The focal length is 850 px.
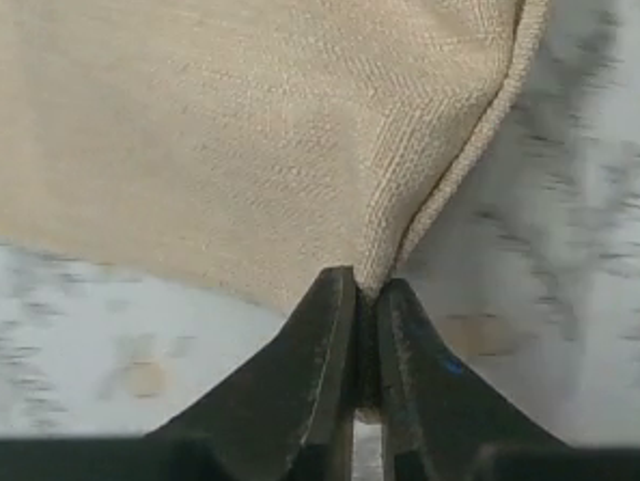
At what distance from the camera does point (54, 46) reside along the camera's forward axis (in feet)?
0.69

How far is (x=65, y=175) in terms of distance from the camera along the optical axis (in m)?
0.21

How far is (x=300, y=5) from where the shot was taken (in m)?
0.18

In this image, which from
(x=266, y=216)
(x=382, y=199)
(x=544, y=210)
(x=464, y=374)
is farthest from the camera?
(x=266, y=216)

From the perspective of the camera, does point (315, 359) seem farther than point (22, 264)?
No

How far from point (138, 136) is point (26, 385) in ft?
0.24

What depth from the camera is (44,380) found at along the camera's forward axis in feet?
0.74

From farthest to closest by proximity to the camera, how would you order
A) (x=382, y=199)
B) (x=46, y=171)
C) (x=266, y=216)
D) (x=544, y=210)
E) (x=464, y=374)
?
(x=46, y=171) > (x=266, y=216) > (x=544, y=210) > (x=382, y=199) > (x=464, y=374)

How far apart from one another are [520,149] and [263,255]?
0.06 meters

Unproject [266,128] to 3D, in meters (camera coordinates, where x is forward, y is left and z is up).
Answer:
(0.186, 0.012, 0.025)

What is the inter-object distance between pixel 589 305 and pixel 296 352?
85mm

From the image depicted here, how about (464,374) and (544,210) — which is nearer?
(464,374)

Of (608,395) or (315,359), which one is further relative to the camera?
(608,395)

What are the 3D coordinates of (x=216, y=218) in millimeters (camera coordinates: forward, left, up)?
(199, 24, 5)

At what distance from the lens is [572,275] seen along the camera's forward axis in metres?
0.17

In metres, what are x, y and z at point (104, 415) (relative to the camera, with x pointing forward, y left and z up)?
(0.218, 0.054, -0.043)

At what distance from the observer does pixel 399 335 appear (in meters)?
0.11

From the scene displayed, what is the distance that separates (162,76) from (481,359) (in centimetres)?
9.7

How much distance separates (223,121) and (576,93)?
3.04 inches

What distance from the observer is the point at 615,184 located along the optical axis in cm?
16.3

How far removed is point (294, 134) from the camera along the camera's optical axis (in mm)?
183

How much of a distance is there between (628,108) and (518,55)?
0.03m

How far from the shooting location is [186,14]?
195 mm
